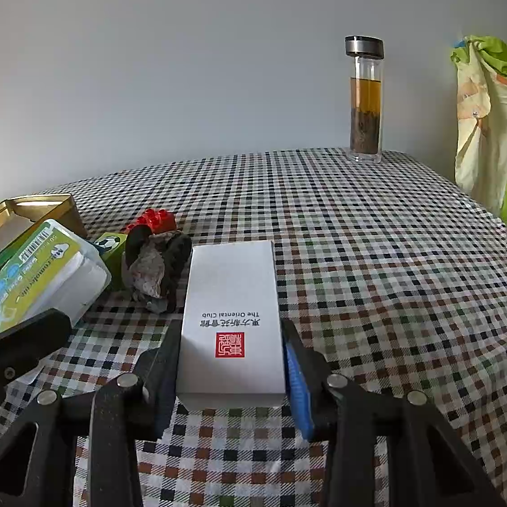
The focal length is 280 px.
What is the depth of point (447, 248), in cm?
20.7
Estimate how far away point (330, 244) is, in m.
0.232
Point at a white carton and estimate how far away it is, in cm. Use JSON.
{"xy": [230, 357], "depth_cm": 9.8}
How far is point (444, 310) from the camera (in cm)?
15.3
